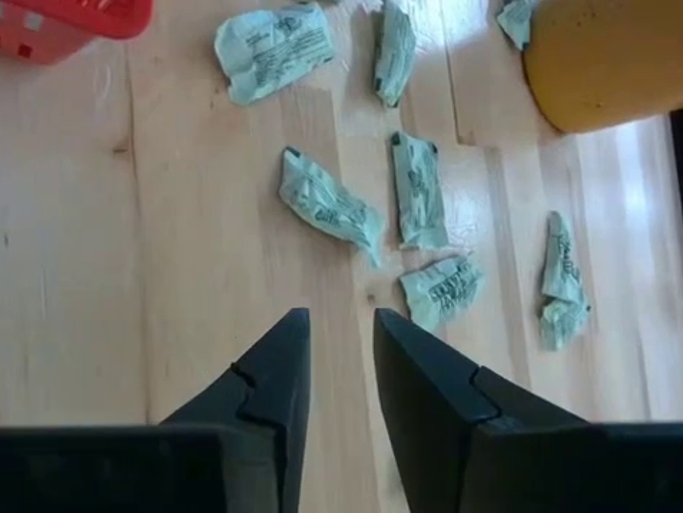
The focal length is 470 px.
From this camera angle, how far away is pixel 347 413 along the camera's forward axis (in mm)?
199

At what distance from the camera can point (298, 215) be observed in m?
0.190

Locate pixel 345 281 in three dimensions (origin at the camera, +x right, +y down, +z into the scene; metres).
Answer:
(0.001, 0.011, 0.203)

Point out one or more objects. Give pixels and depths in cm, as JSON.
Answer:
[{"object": "mug", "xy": [627, 56], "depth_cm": 27.2}, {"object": "loose packets", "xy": [332, 199], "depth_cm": 19.4}]

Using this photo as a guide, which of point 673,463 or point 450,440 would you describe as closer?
point 673,463

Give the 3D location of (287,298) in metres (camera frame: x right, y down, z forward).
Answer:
(-0.022, 0.017, 0.184)

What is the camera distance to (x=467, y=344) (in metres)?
0.254

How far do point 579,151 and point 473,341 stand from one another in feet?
0.626

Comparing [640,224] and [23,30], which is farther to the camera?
[640,224]

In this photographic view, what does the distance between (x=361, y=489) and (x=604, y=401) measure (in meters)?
0.236

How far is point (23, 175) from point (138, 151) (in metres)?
0.035

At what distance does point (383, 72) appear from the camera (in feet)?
0.700

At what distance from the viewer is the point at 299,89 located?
196mm

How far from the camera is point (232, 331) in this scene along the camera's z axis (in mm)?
168

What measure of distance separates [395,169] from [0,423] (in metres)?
0.183

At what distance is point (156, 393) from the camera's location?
0.489ft

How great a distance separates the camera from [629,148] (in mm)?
421

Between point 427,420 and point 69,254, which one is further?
point 69,254
